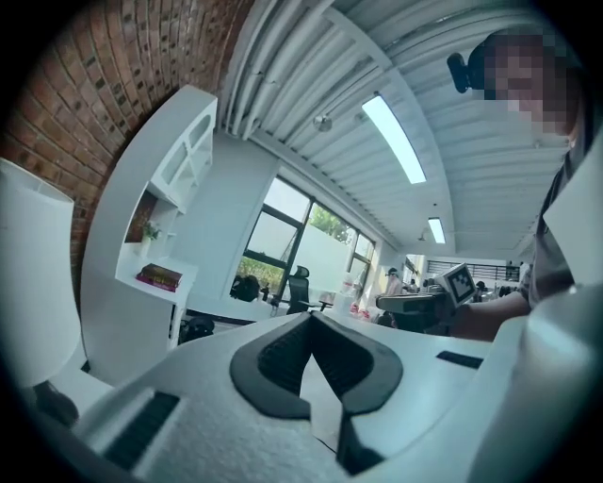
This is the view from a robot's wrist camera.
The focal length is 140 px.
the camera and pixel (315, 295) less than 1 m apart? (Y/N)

N

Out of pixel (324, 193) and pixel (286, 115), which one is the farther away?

pixel (324, 193)

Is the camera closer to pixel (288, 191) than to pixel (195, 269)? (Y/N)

N

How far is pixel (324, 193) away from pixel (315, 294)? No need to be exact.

about 2.1 m

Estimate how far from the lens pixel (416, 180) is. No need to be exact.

about 1.5 m

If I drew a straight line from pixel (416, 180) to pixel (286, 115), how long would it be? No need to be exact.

about 1.9 m

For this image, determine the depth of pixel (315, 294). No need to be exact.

about 3.0 m

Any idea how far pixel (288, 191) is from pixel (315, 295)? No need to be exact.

about 2.3 m

